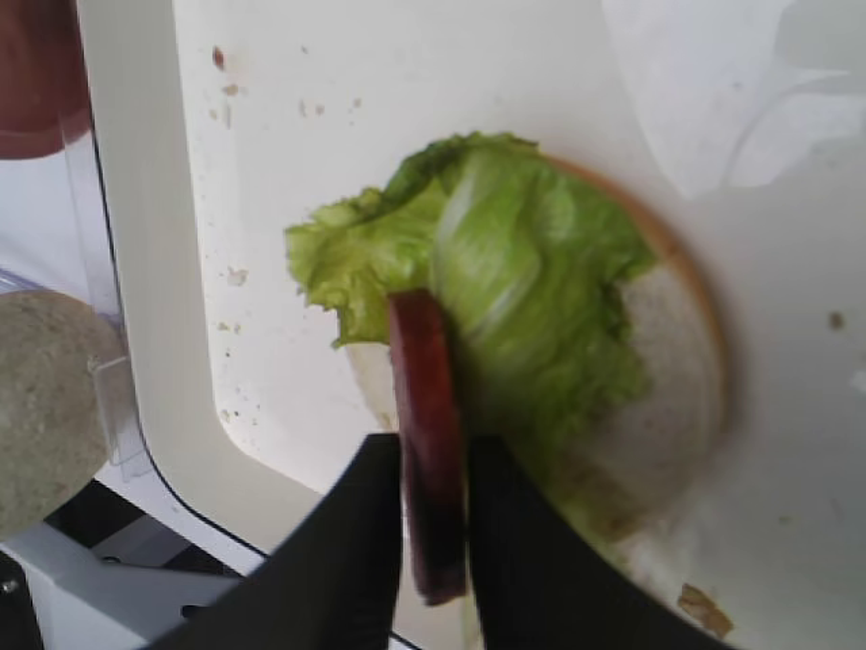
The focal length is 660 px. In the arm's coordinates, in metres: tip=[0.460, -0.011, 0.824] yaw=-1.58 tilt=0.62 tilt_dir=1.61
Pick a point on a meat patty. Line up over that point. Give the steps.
Meat patty: pixel (429, 434)
Going straight down, the gripper lands at: (555, 378)
Error right in the image ≈ 0.005 m (measured parallel to the ground, though from here the point appears left of the landing spot)
Error up in the image ≈ 0.019 m (measured parallel to the ground, though from here the point appears below the landing spot)
Image right, in the arm's axes = (cos(yaw), sin(yaw)) = (cos(-1.58), sin(-1.58)) = (-0.009, -1.000)
Image up, in the arm's axes = (-sin(yaw), cos(yaw)) = (1.000, -0.009)
Move = error right · image right + error up · image up = 0.005 · (-0.009, -1.000) + 0.019 · (1.000, -0.009) = (0.019, -0.005) m
Target = tip + move = (0.460, -0.011) + (0.019, -0.005) = (0.479, -0.016) m
Length of the move = √(0.019² + (-0.005)²) = 0.01965 m
Lined up before the move (within 0.02 m)? 0.01965 < 0.02, so yes
